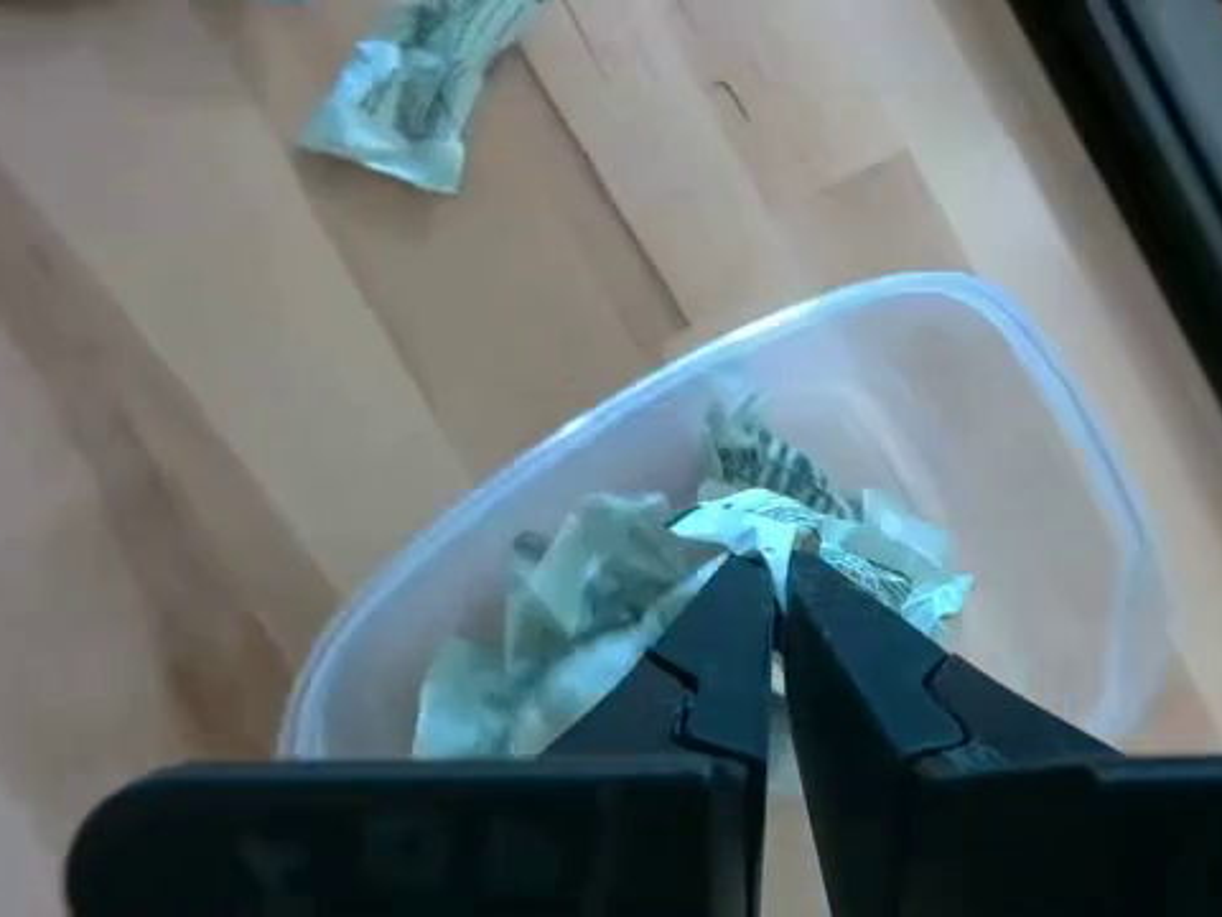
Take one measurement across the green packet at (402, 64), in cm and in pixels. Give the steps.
Physical size: about 2.4 cm
Edge pixels: (357, 44), (475, 98)
Size in pixels = sqrt((475 - 357)^2 + (98 - 44)^2) = 130 px
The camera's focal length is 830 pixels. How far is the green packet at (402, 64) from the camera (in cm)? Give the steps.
Distance from the camera = focal length * physical size / size in pixels = 830 * 2.4 / 130 = 15.3 cm
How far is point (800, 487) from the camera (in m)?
0.172
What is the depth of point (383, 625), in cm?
15.1
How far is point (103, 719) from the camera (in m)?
0.137
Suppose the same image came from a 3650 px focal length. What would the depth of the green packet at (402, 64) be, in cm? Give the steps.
Distance from the camera = focal length * physical size / size in pixels = 3650 * 2.4 / 130 = 67.4 cm
